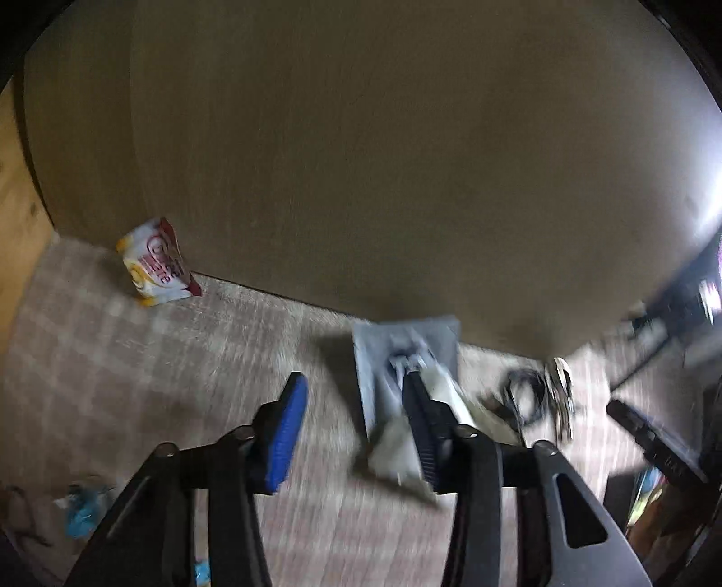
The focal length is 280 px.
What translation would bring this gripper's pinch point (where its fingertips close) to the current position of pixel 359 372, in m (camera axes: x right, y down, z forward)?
(0.002, 0.007, 0.037)

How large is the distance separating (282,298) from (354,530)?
17.0cm

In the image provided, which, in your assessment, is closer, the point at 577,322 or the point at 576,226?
the point at 576,226

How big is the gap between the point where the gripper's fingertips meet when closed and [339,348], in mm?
58

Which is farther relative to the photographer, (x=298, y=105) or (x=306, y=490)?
(x=306, y=490)

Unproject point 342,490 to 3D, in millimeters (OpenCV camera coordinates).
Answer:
(-10, 118, 149)

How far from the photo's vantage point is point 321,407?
6.66 inches

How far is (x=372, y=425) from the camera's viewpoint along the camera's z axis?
16.4 cm

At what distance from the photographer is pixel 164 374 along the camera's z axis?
0.149 m

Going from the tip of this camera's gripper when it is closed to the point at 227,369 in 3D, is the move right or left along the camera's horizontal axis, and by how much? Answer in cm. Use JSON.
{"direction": "left", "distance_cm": 8.4}

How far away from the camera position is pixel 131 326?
0.502ft

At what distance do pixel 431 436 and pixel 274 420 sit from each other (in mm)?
51

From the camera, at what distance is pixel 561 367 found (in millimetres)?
207

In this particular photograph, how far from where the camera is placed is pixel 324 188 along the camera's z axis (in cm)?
11.4

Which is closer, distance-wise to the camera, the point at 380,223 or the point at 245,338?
the point at 380,223

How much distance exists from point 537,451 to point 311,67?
146 mm

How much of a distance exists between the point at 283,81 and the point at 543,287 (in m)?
0.168

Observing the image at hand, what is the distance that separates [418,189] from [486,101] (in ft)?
0.156

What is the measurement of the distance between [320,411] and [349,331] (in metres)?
0.059

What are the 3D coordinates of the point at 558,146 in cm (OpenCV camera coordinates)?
(7.8, -6.2, 7.3)

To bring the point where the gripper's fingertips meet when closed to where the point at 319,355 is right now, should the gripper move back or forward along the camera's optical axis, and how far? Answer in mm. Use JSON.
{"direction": "forward", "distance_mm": 52}

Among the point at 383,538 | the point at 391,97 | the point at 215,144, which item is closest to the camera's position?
the point at 391,97

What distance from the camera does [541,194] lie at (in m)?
0.093

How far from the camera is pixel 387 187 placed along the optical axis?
0.109 m

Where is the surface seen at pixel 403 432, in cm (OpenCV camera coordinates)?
(2.8, 7.7, 15.4)

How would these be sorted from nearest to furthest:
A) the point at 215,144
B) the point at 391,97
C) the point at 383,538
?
1. the point at 391,97
2. the point at 215,144
3. the point at 383,538

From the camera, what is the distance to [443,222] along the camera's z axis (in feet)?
0.389
